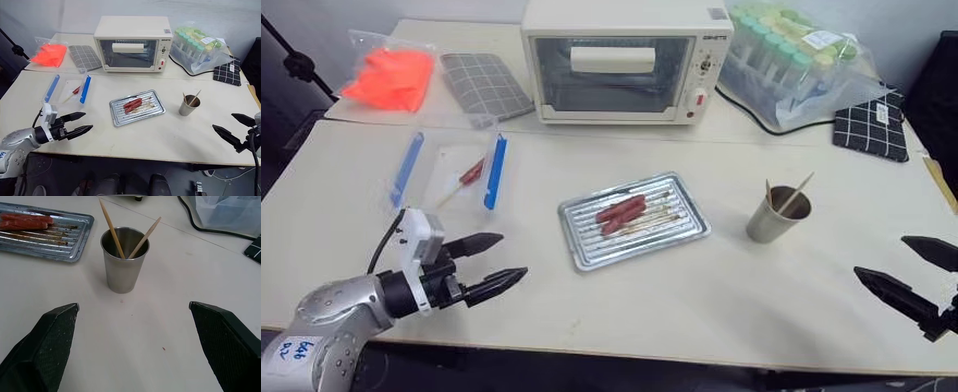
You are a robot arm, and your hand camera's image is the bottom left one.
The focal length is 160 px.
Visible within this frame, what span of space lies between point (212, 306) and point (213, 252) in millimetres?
328

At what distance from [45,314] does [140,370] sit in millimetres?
175

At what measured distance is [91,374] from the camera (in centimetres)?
20.2

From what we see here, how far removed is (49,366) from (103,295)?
0.21 meters

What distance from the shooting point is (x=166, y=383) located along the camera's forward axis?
0.661 feet

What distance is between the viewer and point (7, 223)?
0.31 metres

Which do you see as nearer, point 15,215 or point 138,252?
point 138,252

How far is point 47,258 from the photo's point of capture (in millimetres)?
287

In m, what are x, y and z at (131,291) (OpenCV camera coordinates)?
(0.005, -0.003, 0.275)

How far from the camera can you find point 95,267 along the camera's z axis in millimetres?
300

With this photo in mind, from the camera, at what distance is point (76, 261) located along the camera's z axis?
0.30 metres

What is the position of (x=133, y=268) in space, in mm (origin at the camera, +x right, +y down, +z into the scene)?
(7, -34, 213)

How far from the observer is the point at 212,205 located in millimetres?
350

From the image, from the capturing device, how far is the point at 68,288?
0.27m

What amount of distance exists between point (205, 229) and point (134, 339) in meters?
0.32

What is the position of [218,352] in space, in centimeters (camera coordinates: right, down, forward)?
(4.1, 2.7, 7.3)

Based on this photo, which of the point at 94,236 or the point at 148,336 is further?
the point at 94,236

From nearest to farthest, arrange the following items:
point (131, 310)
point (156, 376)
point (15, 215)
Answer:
point (156, 376) < point (131, 310) < point (15, 215)

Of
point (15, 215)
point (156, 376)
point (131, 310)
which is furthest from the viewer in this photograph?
point (15, 215)

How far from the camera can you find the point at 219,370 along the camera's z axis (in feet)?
0.24

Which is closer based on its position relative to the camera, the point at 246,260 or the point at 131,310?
the point at 131,310

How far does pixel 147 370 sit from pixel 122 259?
14.7cm

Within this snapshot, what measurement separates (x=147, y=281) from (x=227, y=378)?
231 mm
